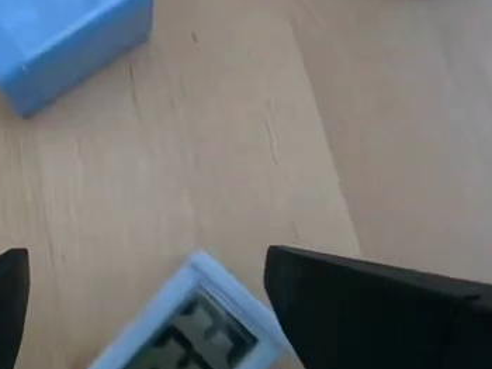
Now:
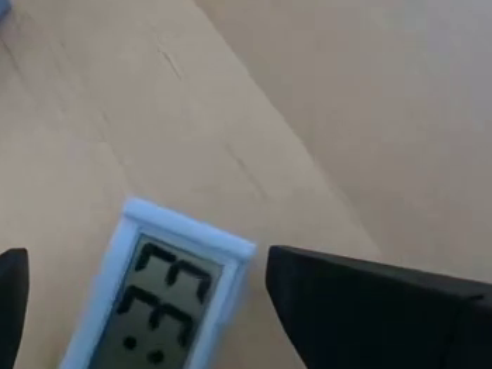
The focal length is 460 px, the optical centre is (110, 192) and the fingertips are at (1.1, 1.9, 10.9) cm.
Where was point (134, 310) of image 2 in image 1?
[168, 348]
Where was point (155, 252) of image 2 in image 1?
[204, 306]
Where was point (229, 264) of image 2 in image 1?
[264, 341]
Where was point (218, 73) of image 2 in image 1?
[309, 162]
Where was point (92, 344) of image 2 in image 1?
[122, 363]
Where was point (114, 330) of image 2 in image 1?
[145, 358]
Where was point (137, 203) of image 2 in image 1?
[204, 257]
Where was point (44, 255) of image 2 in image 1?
[103, 267]
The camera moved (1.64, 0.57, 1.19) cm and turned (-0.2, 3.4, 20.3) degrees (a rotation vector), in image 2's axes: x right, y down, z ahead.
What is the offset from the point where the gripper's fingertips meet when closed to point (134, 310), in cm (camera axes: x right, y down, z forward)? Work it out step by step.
Same point in image 1: (168, 348)
Lens distortion: small
With the camera's turn undone = (168, 348) rotated by (0.2, -3.4, -20.3) degrees = (191, 320)
Parallax in x = 191 − 134 = 57 px
Pixels from centre = 191 − 110 = 81 px
Depth = (focal length × move right − pixels from centre × move ahead) / parallax = (460 × 1.64 − 81 × 1.19) / 57 = (754.4 − 96.39) / 57 = 658.01 / 57 = 11.5 cm
Right of the camera = (x − centre x) × depth / focal length = (134 − 110) × 11.5 / 460 = 0.6 cm
Down from the camera = (y − centre y) × depth / focal length = (310 − 192) × 11.5 / 460 = 3.0 cm
From the fingertips = (right, down, depth) − fingertips = (0.6, 3.0, 11.5) − (1.1, 1.9, 10.9) = (-0.5, 1.1, 0.6) cm
Between the fingers? maybe
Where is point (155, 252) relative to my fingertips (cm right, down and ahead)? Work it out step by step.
Same point in image 1: (204, 306)
Lens distortion: small
With the camera's turn undone = (204, 306) rotated by (0.2, -3.4, -20.3) degrees = (209, 269)
Parallax in x = 209 − 155 = 54 px
Pixels from centre = 209 − 110 = 99 px
Depth = (focal length × move right − pixels from centre × move ahead) / parallax = (460 × 1.64 − 99 × 1.19) / 54 = (754.4 − 117.81) / 54 = 636.59 / 54 = 11.8 cm
Right of the camera = (x − centre x) × depth / focal length = (155 − 110) × 11.8 / 460 = 1.2 cm
Down from the camera = (y − centre y) × depth / focal length = (252 − 192) × 11.8 / 460 = 1.5 cm
From the fingertips = (right, down, depth) − fingertips = (1.2, 1.5, 11.8) − (1.1, 1.9, 10.9) = (0.1, -0.4, 0.9) cm
Between the fingers? maybe
